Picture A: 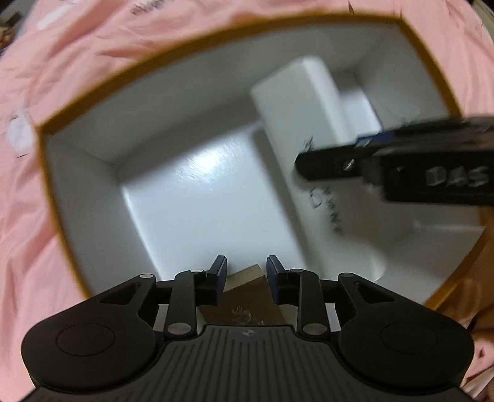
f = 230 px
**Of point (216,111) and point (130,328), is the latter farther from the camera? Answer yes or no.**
No.

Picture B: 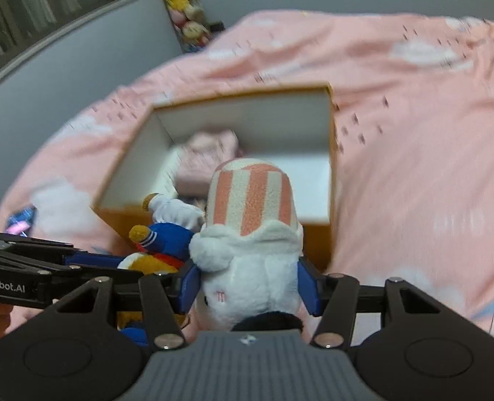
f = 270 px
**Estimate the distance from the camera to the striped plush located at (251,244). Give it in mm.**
The camera is 128 millimetres from the striped plush located at (251,244).

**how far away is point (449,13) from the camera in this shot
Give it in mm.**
It's about 1106 millimetres away.

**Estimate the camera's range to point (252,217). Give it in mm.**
It's about 132 millimetres away.

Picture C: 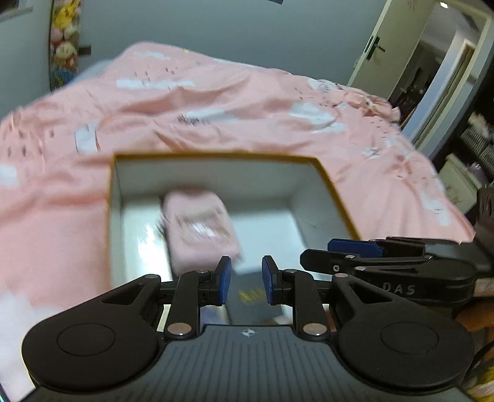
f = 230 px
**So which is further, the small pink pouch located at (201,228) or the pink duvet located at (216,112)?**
The pink duvet is the farther one.

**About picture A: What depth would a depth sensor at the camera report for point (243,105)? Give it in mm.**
The depth is 209 millimetres.

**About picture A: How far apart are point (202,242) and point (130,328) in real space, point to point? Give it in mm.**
They're about 143 millimetres apart.

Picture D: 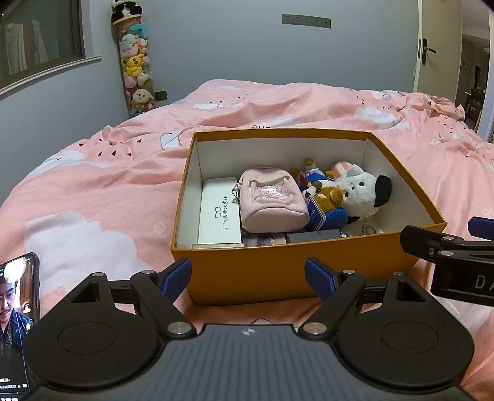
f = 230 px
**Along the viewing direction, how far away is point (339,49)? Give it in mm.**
Maybe 1520 millimetres.

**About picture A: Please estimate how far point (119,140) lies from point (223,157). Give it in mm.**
That's roughly 94 millimetres.

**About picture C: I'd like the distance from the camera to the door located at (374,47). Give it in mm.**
Somewhere near 1445 millimetres.

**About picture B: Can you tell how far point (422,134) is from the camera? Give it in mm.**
274 millimetres or so.

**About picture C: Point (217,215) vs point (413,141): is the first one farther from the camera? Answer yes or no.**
No.

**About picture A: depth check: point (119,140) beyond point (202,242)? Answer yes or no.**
No.

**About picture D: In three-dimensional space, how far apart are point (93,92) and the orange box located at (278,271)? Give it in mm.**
Straight line: 1842 millimetres.

